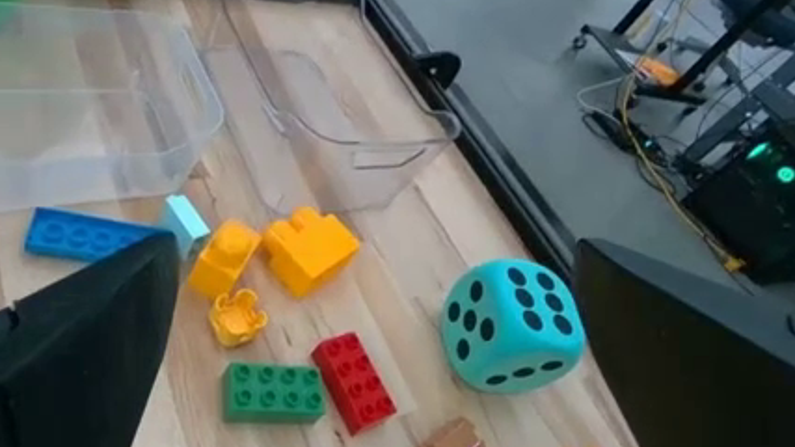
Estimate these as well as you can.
### If the column index for the cyan die @ x=514, y=341 were accidentally copied from the blue brick @ x=183, y=220, would it be too small or too large, with columns numbered left to right?
Too small.

### In this photo, which way should my eyes move to go from the cyan die @ x=514, y=341 to the green brick @ x=270, y=393, right or left?
Left.

### If the gripper were directly over the orange brick @ x=311, y=244 but should be over the blue brick @ x=183, y=220, which way should it shift to correct the error, left or right?
Left.

### In top-left-origin pixel coordinates, is the y of the blue brick @ x=183, y=220 minus the y of the cyan die @ x=514, y=341 positive or negative?
Negative.

